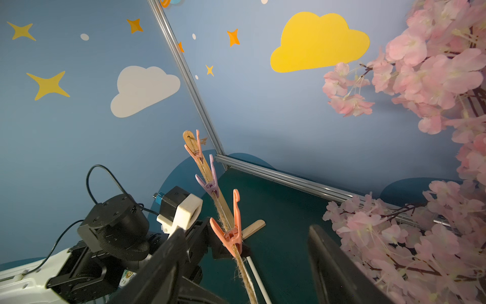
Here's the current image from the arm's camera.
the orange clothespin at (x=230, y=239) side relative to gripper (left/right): left
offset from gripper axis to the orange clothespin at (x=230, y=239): left 1in, down 4in
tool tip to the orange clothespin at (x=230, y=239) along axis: 3in
